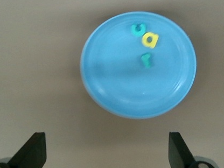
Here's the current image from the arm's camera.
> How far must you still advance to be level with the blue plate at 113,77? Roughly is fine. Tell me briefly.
The gripper's remaining advance to be level with the blue plate at 113,77 is 224 mm.
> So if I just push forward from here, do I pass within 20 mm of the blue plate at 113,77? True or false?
true
